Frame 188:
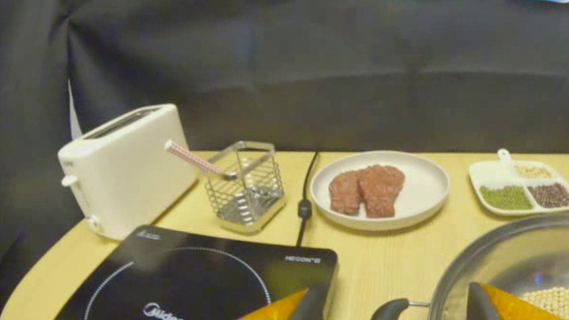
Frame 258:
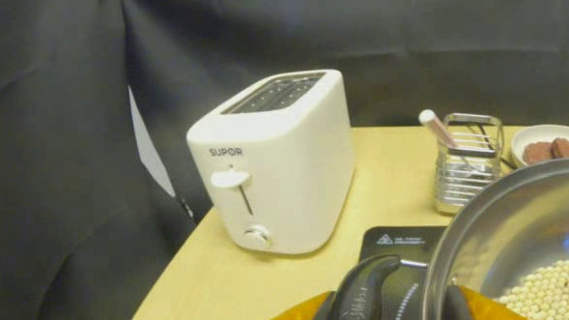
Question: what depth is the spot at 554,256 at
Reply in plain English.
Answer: The distance between the lens and the spot at 554,256 is 15.9 cm.

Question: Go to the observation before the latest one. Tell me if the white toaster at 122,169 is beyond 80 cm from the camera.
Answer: no

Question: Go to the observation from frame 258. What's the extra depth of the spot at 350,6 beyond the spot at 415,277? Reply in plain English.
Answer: The depth gap between the spot at 415,277 and the farther spot at 350,6 is 27.8 cm.

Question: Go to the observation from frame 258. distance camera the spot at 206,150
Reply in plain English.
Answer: The camera is separated from the spot at 206,150 by 29.9 cm.

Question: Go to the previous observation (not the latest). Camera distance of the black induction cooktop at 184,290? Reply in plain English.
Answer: The range from the camera to the black induction cooktop at 184,290 is 27.6 cm.

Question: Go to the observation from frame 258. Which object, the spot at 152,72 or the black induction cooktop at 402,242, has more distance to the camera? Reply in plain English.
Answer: Of the pair the spot at 152,72 and the black induction cooktop at 402,242, the one farther out is the spot at 152,72.

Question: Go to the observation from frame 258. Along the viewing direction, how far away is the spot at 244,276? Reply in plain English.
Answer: The picture puts the spot at 244,276 at a depth of 34.8 cm.

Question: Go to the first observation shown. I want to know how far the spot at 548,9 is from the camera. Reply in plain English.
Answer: Relative to the camera, the spot at 548,9 sits at a depth of 34.9 cm.

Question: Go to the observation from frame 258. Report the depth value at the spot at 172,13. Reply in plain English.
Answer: Relative to the camera, the spot at 172,13 sits at a depth of 60.4 cm.

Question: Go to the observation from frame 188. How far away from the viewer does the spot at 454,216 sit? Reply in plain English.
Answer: Relative to the camera, the spot at 454,216 sits at a depth of 37.6 cm.

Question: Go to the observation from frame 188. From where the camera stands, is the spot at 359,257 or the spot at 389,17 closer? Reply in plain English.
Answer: Between the spot at 359,257 and the spot at 389,17, the one that comes first in depth is the spot at 359,257.

